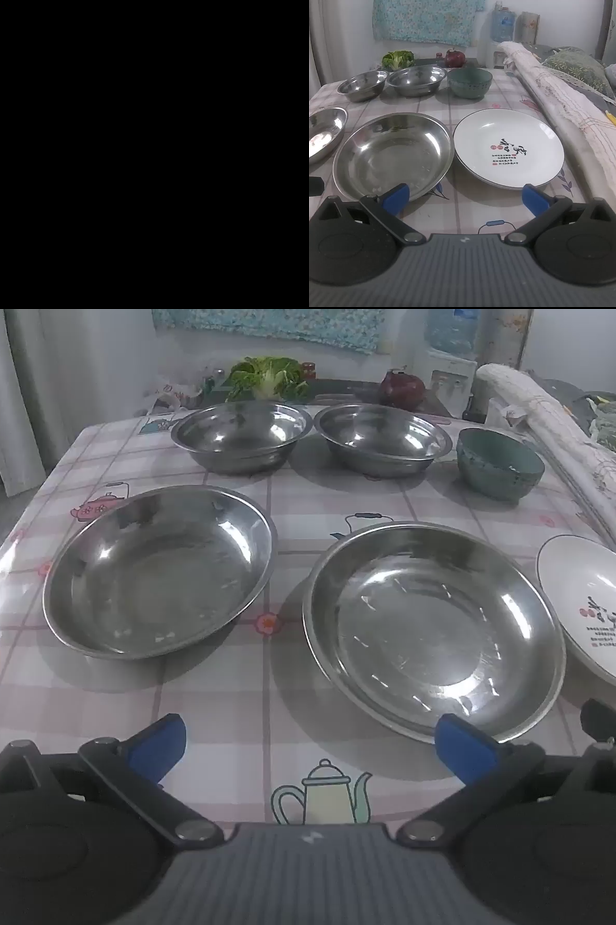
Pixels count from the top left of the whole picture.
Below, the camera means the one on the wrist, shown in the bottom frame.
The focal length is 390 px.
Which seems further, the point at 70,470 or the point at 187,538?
the point at 70,470

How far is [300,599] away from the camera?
30.3 centimetres

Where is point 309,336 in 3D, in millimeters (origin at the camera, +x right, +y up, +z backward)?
(4, 1500, -1671)

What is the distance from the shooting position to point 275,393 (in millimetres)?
667

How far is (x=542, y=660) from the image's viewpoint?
246 mm

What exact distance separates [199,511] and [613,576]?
0.43m

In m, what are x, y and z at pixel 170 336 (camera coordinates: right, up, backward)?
(-0.752, 1.544, -1.612)

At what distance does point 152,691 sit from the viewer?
0.806 feet

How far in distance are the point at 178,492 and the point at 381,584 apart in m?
0.20

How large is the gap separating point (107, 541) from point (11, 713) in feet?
0.57

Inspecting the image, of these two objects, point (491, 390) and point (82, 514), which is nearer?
point (82, 514)

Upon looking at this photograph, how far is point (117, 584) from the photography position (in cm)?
30.5

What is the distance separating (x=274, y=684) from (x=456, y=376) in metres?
2.02

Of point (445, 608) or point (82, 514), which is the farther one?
point (82, 514)

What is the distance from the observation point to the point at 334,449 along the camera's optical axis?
41.3 centimetres

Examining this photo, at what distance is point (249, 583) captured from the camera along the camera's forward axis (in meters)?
0.29

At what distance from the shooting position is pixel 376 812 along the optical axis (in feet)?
0.66
